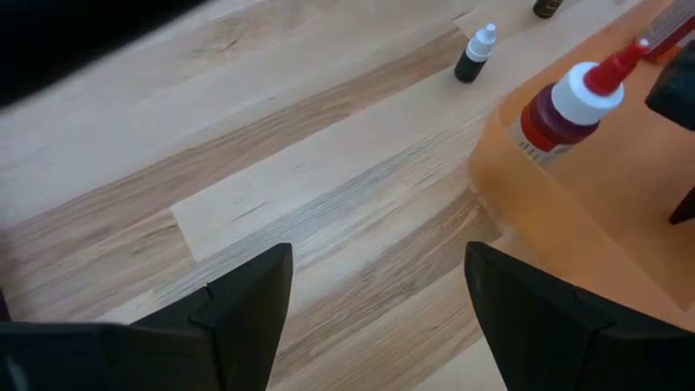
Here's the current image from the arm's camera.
width (the red-tipped food coloring bottle):
2.8 centimetres
camera range to the red-tipped food coloring bottle:
16.9 centimetres
